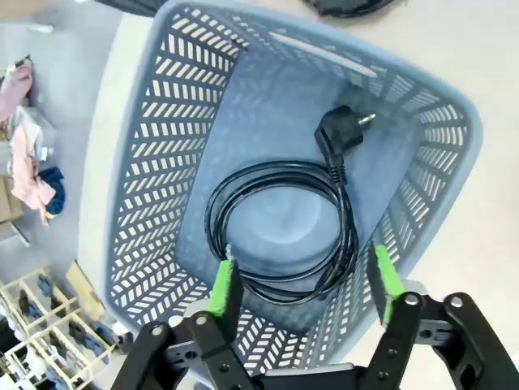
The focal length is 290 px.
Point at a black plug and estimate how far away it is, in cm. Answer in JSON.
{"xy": [337, 134], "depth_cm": 23.3}
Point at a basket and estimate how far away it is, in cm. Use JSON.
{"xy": [238, 81], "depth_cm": 28.9}
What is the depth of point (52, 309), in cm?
223.9
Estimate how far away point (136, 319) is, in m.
0.275
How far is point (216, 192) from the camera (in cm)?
30.9
